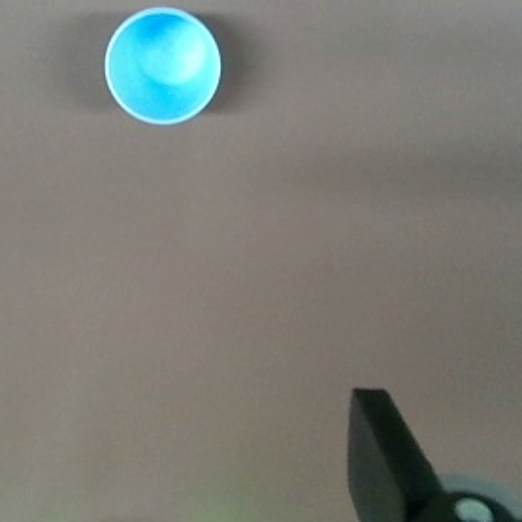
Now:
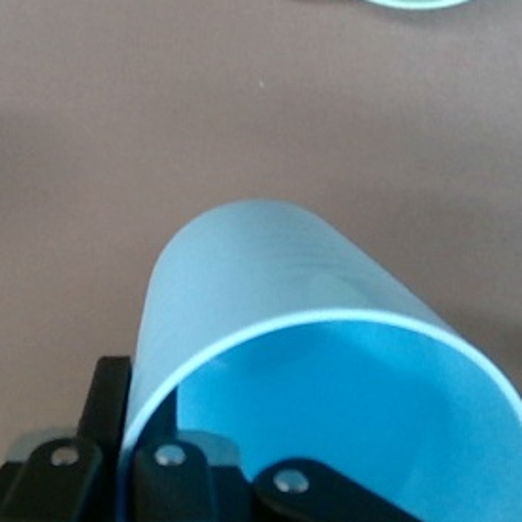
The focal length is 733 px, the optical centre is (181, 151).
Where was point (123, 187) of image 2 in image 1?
[389, 34]
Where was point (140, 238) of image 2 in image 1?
[405, 67]
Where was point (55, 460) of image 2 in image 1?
on the gripper
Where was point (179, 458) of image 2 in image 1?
on the gripper
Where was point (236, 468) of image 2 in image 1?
on the gripper
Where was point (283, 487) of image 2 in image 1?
on the gripper
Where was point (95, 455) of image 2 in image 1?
on the gripper
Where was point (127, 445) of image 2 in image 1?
on the gripper
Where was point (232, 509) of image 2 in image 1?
on the gripper
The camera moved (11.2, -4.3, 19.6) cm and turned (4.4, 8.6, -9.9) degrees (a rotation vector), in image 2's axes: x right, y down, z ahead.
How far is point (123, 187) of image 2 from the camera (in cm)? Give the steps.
Match in image 1: (389, 34)
Lens distortion: small
Without the rotation = (389, 34) rotated by (-4.4, -8.6, 9.9) degrees = (285, 120)
Disparity in x = 285 - 123 = 162 px
Pixels from centre = 285 - 181 = 104 px
Depth = (focal length * move right - pixels from centre * move ahead) / disparity = (733 * 11.2 - 104 * 19.6) / 162 = (8209.6 - 2038.4) / 162 = 6171.2 / 162 = 38.1 cm
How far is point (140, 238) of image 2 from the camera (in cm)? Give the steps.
Match in image 1: (405, 67)
Lens distortion: small
Without the rotation = (405, 67) rotated by (-4.4, -8.6, 9.9) degrees = (295, 154)
Disparity in x = 295 - 140 = 155 px
Pixels from centre = 295 - 181 = 114 px
Depth = (focal length * move right - pixels from centre * move ahead) / disparity = (733 * 11.2 - 114 * 19.6) / 155 = (8209.6 - 2234.4) / 155 = 5975.2 / 155 = 38.5 cm
